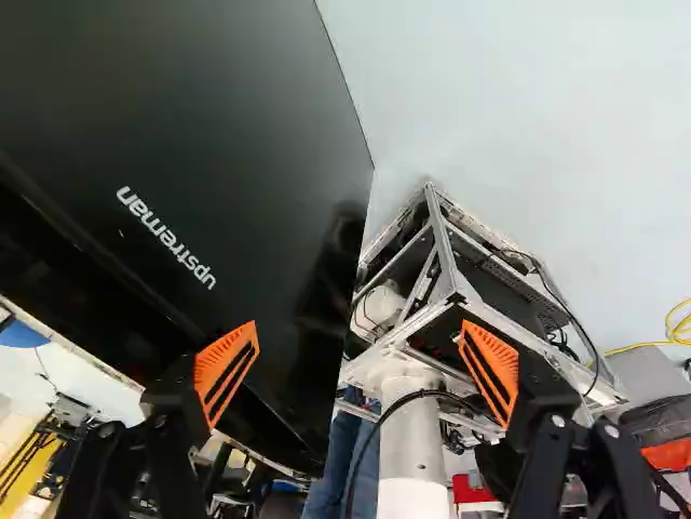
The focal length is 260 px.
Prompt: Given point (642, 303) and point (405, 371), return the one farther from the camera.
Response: point (642, 303)

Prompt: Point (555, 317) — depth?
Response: ~72.2 cm

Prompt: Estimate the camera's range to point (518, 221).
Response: ~87.4 cm

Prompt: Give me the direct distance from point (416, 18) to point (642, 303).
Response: ~132.3 cm

